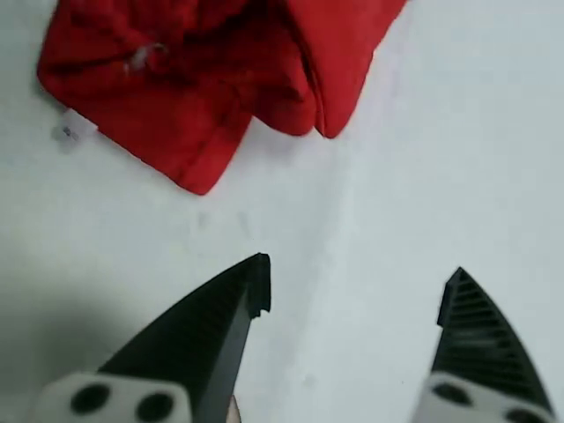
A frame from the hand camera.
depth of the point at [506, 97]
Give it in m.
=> about 0.238 metres
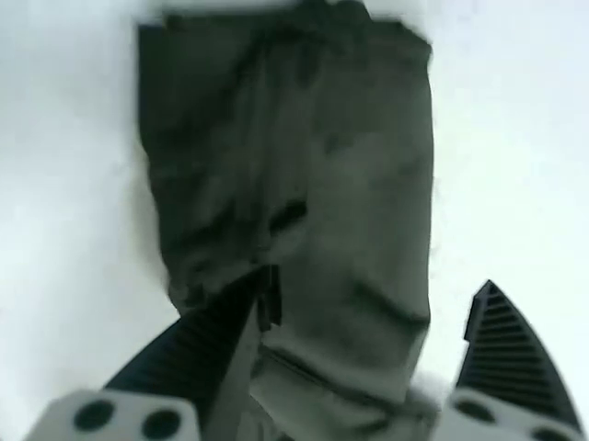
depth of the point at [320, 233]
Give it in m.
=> about 0.221 metres
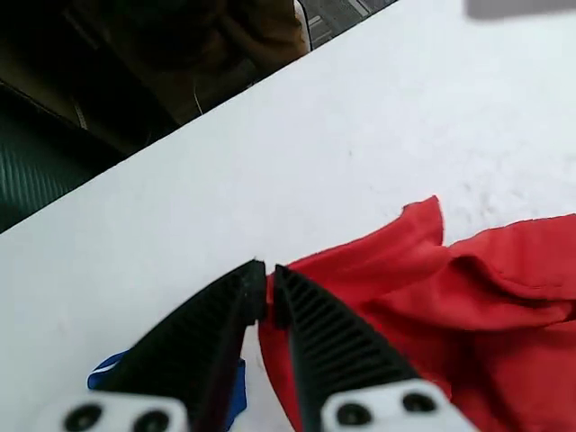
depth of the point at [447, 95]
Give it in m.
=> about 0.423 metres
